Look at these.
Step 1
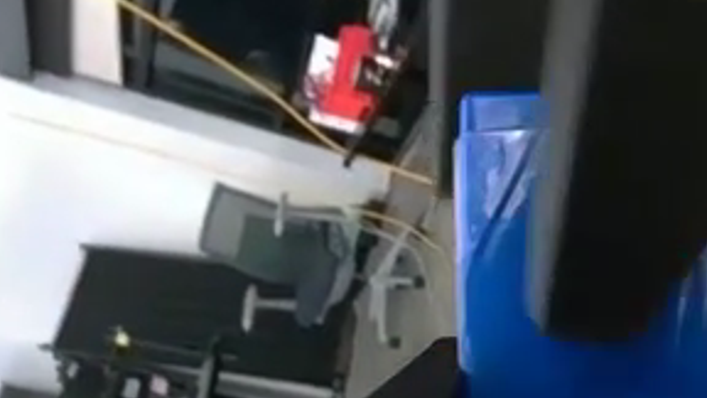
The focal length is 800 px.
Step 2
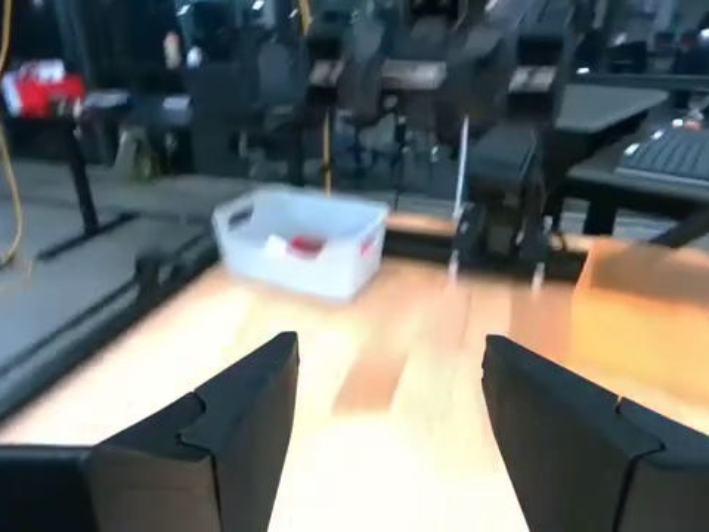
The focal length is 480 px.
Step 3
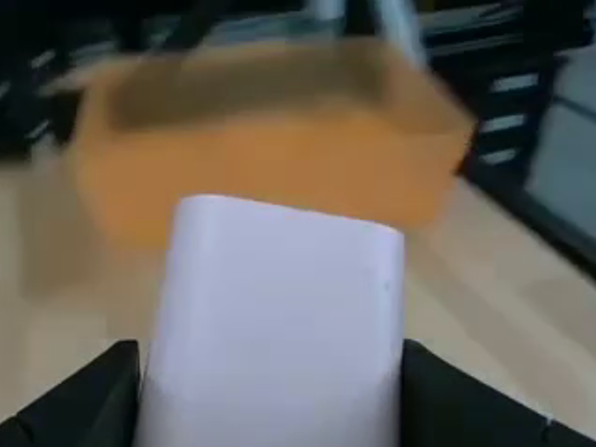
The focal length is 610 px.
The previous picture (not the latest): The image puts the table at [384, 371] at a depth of 45 centimeters.
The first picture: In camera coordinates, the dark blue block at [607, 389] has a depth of 9 centimeters.
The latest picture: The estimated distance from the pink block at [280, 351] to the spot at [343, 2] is 54 centimeters.
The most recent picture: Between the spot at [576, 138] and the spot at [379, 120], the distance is 208 centimeters.
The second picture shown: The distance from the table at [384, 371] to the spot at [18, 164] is 494 centimeters.
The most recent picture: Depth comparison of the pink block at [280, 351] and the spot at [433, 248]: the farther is the spot at [433, 248].
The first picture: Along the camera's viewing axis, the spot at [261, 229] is 458 centimeters out.
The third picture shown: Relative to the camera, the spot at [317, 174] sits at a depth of 39 centimeters.
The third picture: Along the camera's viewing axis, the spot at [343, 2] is 58 centimeters out.
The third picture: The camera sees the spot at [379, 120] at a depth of 55 centimeters.
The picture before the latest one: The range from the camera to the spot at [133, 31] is 344 centimeters.
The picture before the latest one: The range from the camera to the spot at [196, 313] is 54 centimeters.
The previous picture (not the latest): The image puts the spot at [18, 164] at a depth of 420 centimeters.
